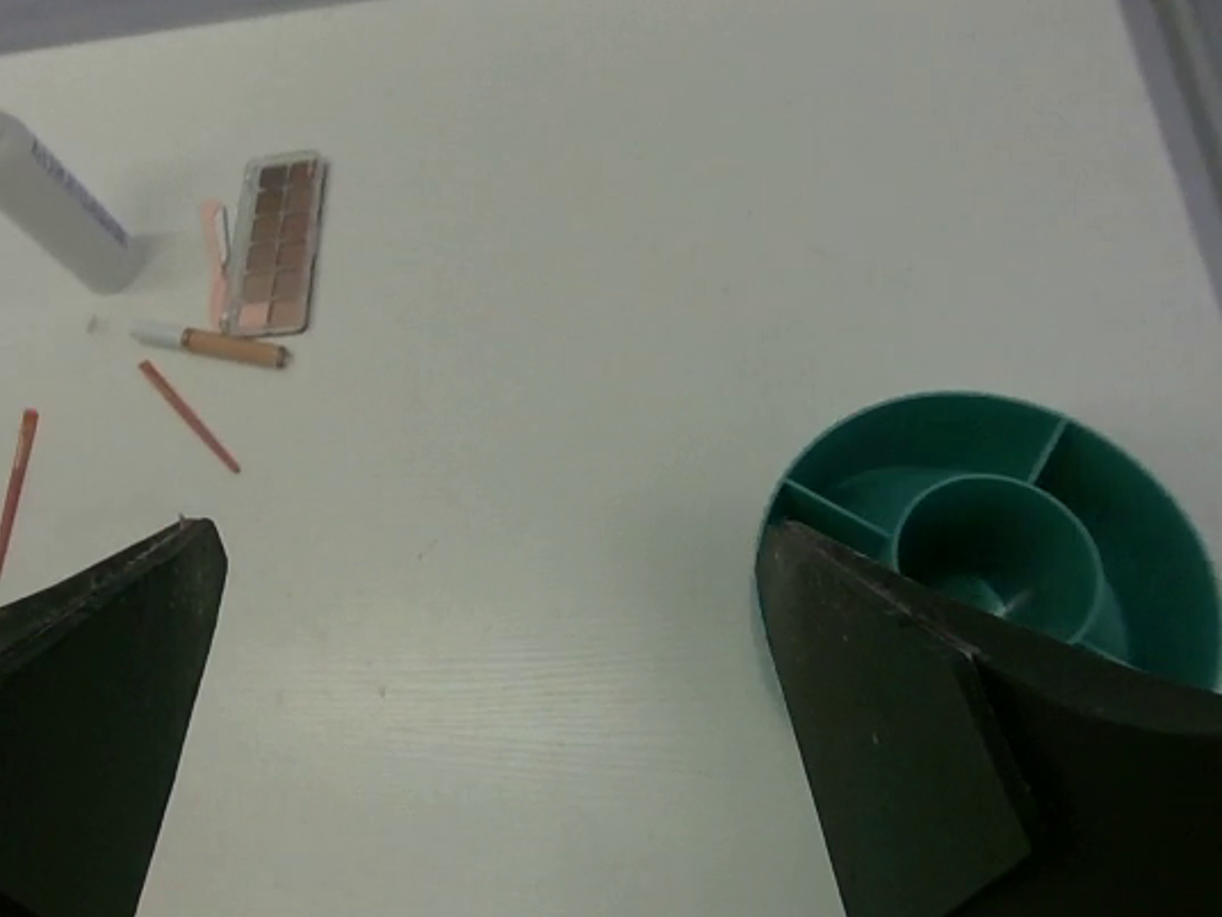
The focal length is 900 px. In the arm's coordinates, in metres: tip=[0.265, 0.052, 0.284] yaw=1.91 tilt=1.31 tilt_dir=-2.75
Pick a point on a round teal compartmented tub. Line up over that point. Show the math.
Round teal compartmented tub: at (995, 530)
Going straight down, the gripper lands at: (623, 732)
Gap right in the picture ≈ 0.145 m
Gap up in the picture ≈ 0.056 m
Picture right, in the arm's axes = (cos(yaw), sin(yaw)) = (cos(1.91), sin(1.91)) = (-0.333, 0.943)
Picture up, in the arm's axes = (-sin(yaw), cos(yaw)) = (-0.943, -0.333)
Move = gap right × picture right + gap up × picture up = 0.145 × (-0.333, 0.943) + 0.056 × (-0.943, -0.333) = (-0.101, 0.118) m
Target = tip + move = (0.265, 0.052) + (-0.101, 0.118) = (0.164, 0.170) m
Length of the move = √((-0.101)² + 0.118²) = 0.155 m
Lined up before moving (within 0.02 m)? 0.155 ≥ 0.02, so no
